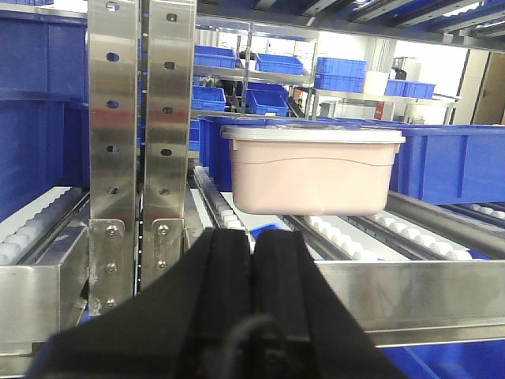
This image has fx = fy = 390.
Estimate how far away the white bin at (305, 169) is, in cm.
69.6
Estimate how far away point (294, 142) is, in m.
0.644
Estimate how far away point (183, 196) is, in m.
0.481
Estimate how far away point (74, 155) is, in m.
0.724
